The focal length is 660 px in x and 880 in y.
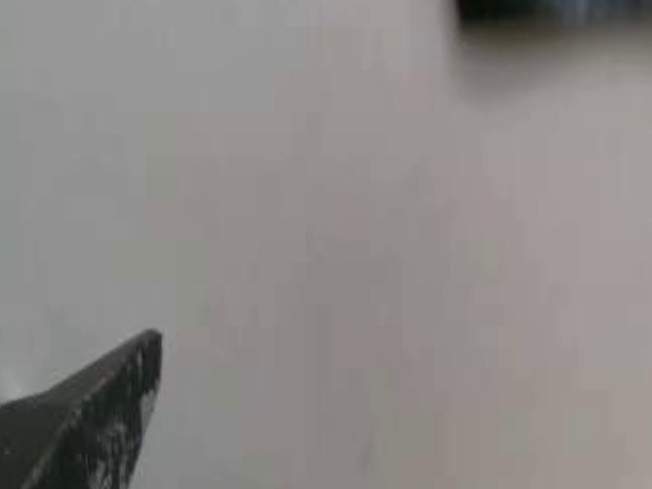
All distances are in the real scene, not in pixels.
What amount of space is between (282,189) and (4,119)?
0.176 meters

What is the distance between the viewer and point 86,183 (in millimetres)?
442

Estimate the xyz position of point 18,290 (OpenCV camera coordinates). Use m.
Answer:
(-0.209, 0.025, 0.466)

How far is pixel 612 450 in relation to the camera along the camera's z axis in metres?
0.470

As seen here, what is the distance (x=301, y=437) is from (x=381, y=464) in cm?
6.2

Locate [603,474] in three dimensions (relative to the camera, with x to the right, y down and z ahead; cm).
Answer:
(21.2, 13.1, 47.7)

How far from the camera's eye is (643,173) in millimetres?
415

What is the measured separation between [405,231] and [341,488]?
162 millimetres

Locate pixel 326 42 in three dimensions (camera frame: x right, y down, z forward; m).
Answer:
(0.002, -0.090, 0.409)

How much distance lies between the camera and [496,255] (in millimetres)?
436

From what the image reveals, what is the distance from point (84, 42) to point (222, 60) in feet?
0.272

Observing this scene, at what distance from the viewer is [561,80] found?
1.324 ft

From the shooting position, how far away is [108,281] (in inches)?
18.07

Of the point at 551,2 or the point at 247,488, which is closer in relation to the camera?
the point at 551,2

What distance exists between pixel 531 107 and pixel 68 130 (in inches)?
11.40

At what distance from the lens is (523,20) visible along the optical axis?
0.396 metres

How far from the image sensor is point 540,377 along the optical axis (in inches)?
18.02

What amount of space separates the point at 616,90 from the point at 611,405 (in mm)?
171

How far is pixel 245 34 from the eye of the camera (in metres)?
0.411
